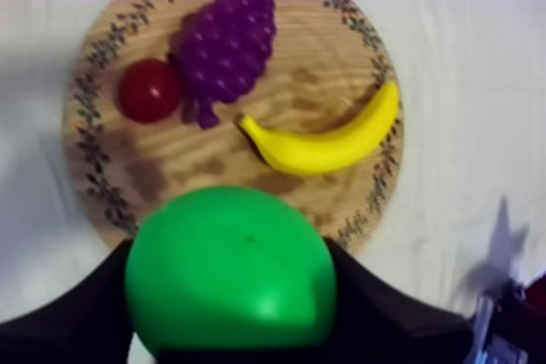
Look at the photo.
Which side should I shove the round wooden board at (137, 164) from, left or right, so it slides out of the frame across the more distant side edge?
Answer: Left
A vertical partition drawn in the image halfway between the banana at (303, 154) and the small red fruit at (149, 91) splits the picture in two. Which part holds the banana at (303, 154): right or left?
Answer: Right
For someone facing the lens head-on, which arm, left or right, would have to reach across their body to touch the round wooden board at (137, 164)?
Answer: Left
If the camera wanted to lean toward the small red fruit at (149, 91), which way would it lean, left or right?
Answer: Left
